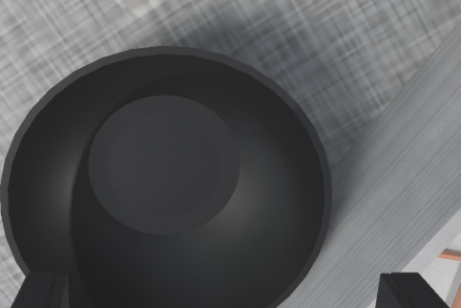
[INFO] the bowl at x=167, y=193 ahead of fingertips along the tool axis (centimetres): 11.3
[INFO] sideways move to the bowl (centimetres; positive means right): -1.0
[INFO] sideways move to the spot at x=97, y=217 (centimetres; count right as positive): -4.2
[INFO] gripper lateral delta to the spot at x=421, y=159 (centimetres; positive means right): 8.4
[INFO] forward reach from the gripper tips to the spot at x=97, y=217 (centimetres): 10.9
